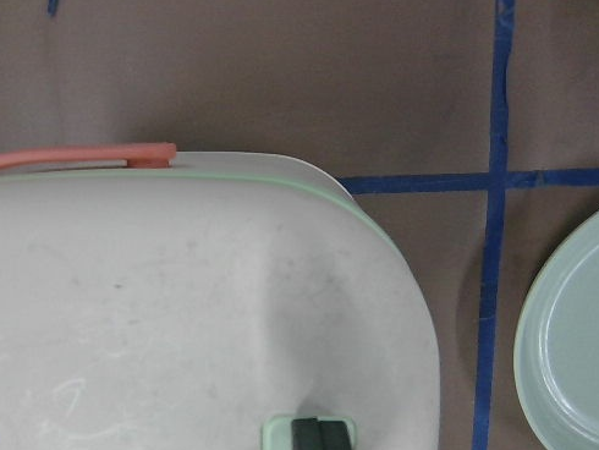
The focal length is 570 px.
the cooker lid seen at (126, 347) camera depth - 16 centimeters
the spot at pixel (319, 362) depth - 16 centimeters
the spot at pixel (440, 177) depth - 33 centimeters
